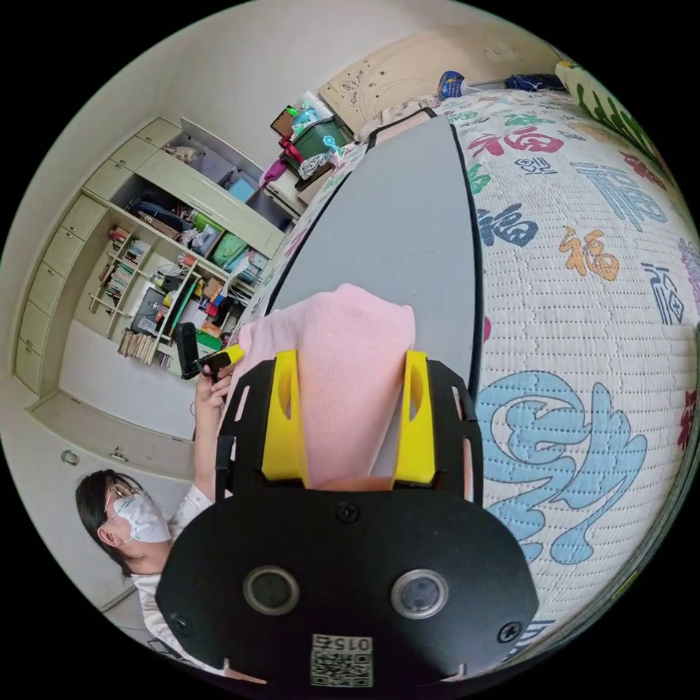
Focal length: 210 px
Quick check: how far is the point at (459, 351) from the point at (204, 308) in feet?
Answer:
10.5
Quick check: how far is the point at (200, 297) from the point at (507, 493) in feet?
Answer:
11.0
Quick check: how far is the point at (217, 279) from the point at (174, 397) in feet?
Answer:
6.1
